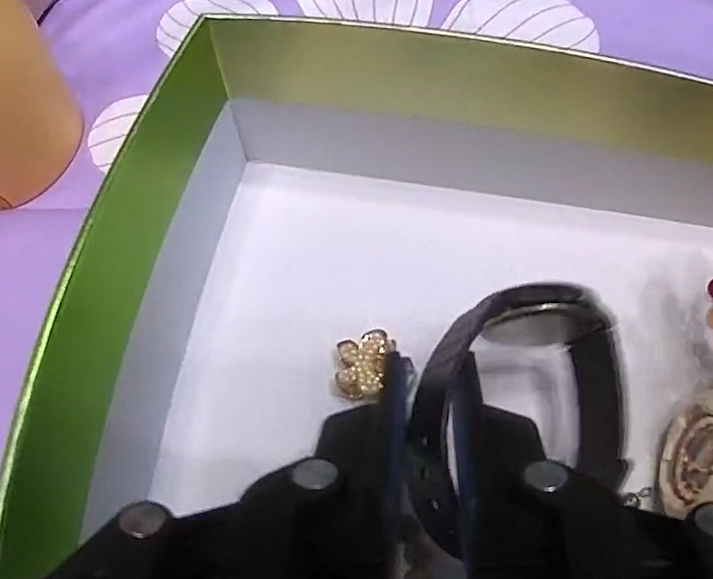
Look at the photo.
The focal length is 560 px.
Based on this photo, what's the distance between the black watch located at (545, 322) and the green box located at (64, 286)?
Around 11.4 centimeters.

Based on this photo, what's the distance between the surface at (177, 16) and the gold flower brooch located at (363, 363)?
Around 21.1 centimeters.

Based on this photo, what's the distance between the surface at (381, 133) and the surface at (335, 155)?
Around 2.2 centimeters.

